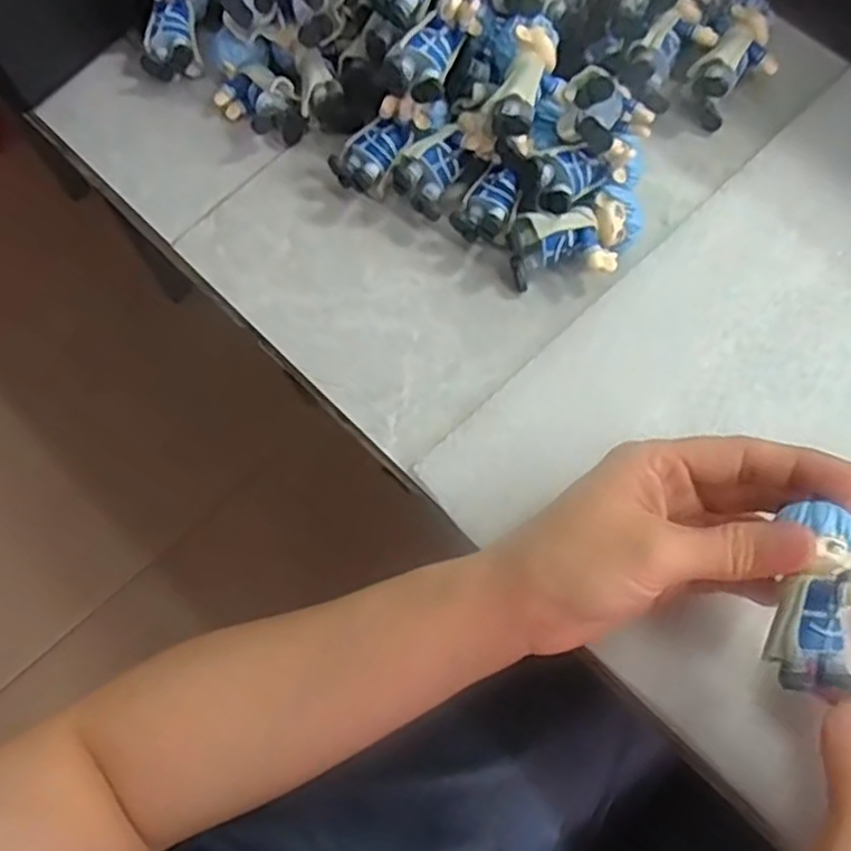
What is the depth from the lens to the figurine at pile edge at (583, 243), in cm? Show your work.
Opposite edges: (507, 250), (640, 221)
Real size across the line of sight ≈ 6.2 cm
Size in pixels = √((640 − 507)² + (250 − 221)²) = 136 px
Focal length ≈ 740 px
Depth = focal length × real size ÷ size in pixels = 740 × 6.2 ÷ 136 = 33.7 cm
